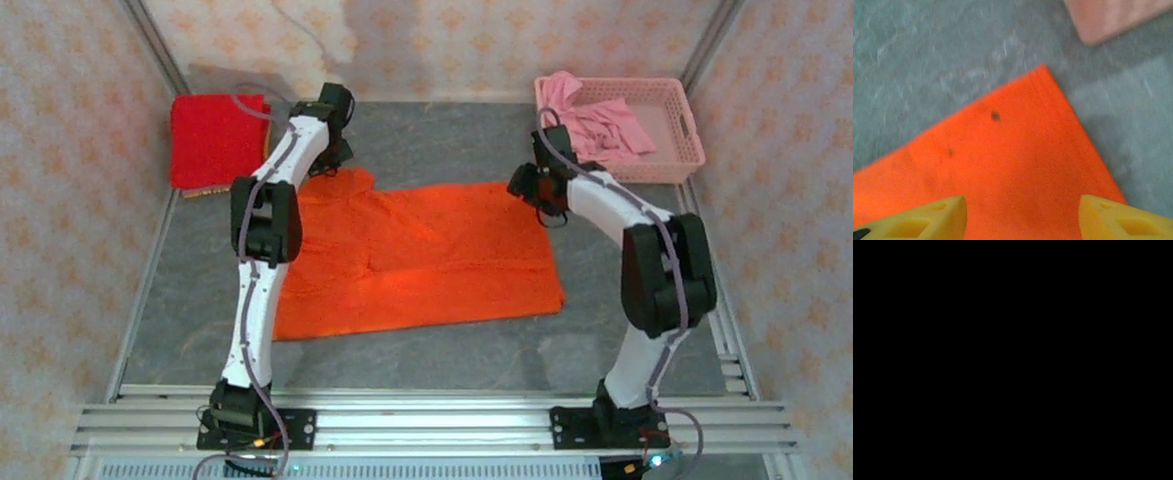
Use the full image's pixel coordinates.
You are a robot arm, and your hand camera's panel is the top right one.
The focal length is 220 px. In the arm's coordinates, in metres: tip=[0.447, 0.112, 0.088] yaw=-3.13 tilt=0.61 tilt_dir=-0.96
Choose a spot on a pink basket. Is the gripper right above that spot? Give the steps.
Pink basket: pixel (1118, 13)
Going straight down, the gripper lands at: (1054, 177)
Gap right in the picture ≈ 0.042 m
Gap up in the picture ≈ 0.098 m
Picture right, in the arm's axes = (cos(yaw), sin(yaw)) = (cos(-3.13), sin(-3.13)) = (-1.000, -0.012)
Picture up, in the arm's axes = (-sin(yaw), cos(yaw)) = (0.012, -1.000)
Move = gap right * picture right + gap up * picture up = 0.042 * (-1.000, -0.012) + 0.098 * (0.012, -1.000) = (-0.041, -0.099) m
Target = tip + move = (0.447, 0.112) + (-0.041, -0.099) = (0.406, 0.013) m
Length of the move = sqrt((-0.041)^2 + (-0.099)^2) = 0.107 m
Lined up (within 0.02 m)? 0.107 >= 0.02, so no
